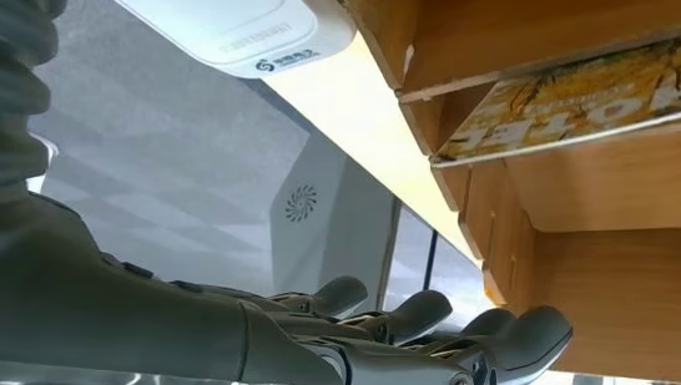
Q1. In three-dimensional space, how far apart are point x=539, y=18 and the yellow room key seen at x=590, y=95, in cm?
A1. 4.0 centimetres.

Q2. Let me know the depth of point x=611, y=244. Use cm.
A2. 21.9 centimetres.

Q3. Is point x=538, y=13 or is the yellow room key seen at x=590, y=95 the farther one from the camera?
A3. Point x=538, y=13.

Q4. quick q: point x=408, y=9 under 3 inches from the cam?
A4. No.

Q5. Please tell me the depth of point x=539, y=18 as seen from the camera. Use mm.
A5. 136 millimetres.

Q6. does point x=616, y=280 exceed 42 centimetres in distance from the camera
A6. No.

